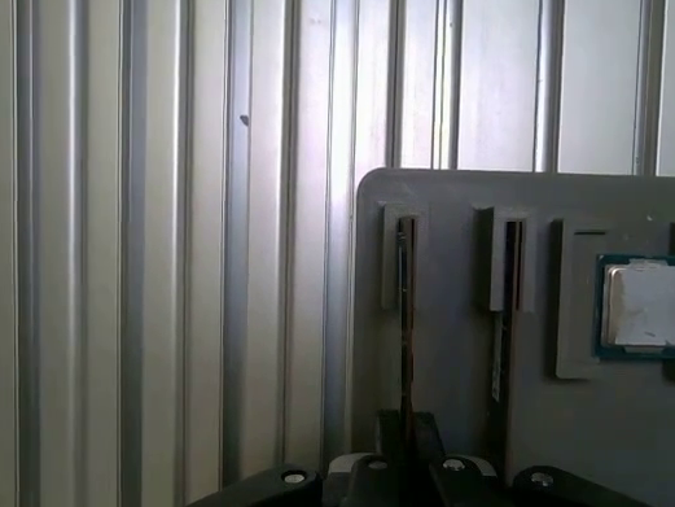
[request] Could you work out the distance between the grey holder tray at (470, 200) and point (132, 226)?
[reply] 0.129 metres
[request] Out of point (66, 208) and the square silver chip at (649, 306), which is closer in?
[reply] The square silver chip at (649, 306)
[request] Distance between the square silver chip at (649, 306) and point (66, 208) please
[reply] 0.219 metres
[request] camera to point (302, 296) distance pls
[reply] 0.199 metres
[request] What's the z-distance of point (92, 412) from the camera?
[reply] 0.203 metres
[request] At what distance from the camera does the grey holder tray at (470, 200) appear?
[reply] 0.186 metres
